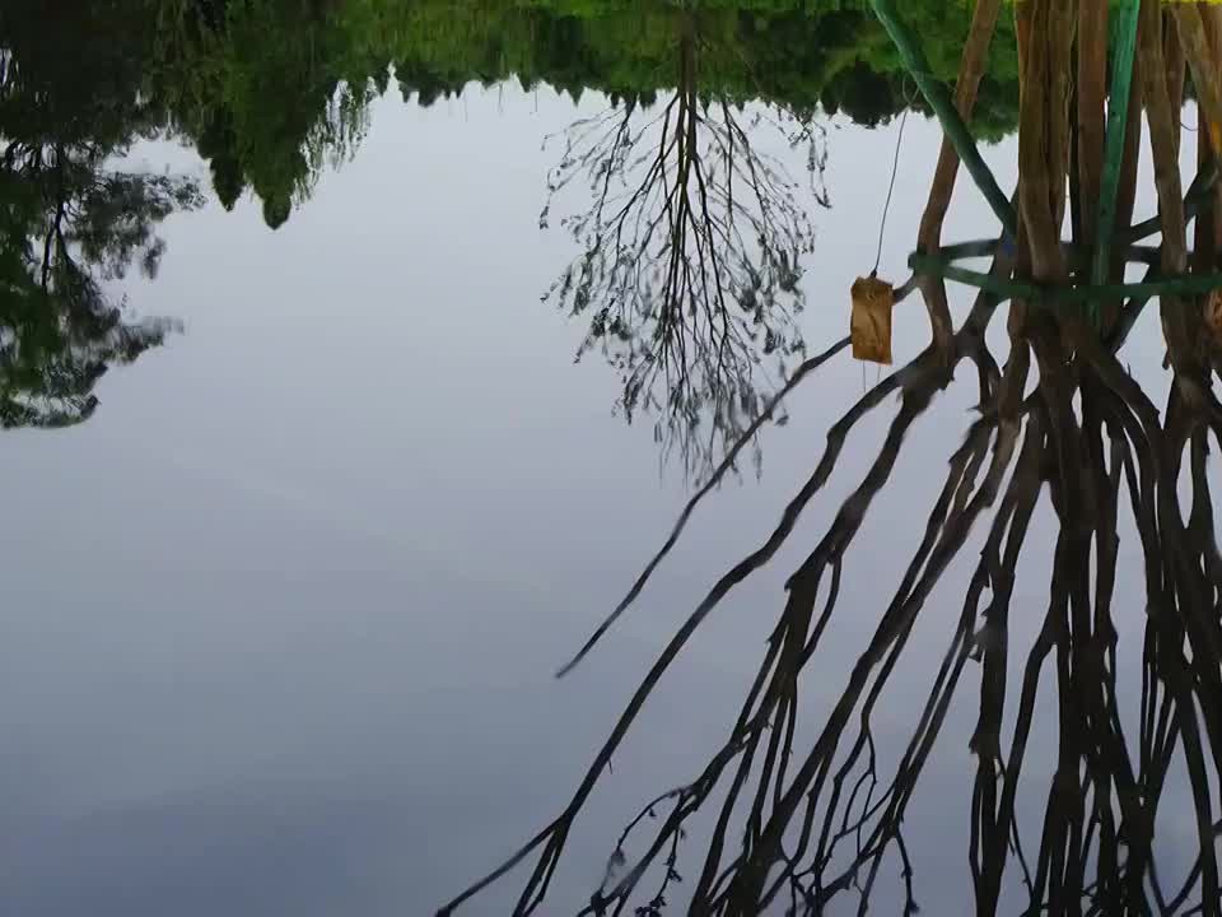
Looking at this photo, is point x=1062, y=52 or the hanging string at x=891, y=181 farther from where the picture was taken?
hanging string at x=891, y=181

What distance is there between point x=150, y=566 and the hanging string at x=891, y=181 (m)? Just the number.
0.90

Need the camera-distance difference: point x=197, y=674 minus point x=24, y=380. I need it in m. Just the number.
-0.53

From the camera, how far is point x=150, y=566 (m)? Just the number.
2.25

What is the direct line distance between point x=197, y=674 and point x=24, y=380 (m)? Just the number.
0.69

